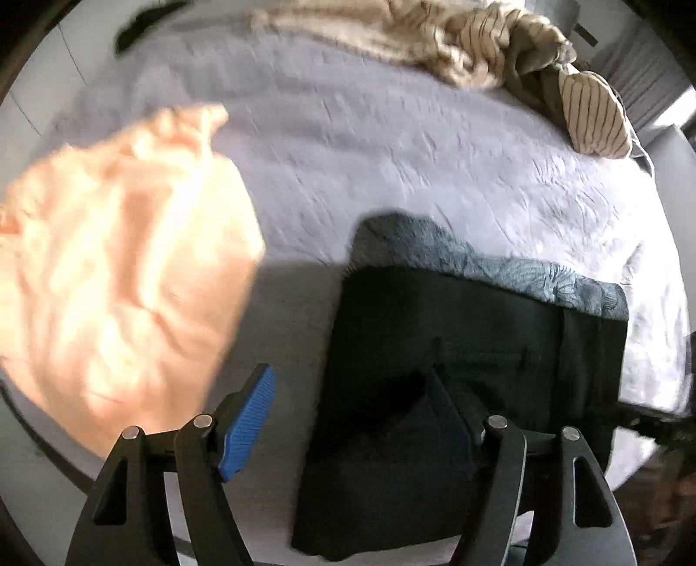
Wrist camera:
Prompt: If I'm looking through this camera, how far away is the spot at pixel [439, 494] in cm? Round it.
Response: 10 cm

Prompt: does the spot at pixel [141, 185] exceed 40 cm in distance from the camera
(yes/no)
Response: No

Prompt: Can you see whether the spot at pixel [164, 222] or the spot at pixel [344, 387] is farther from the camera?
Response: The spot at pixel [164, 222]

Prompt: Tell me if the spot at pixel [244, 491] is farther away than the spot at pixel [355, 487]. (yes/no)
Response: Yes

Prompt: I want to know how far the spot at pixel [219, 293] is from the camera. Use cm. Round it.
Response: 17 cm

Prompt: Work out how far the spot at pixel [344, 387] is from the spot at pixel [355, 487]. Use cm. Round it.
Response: 5 cm

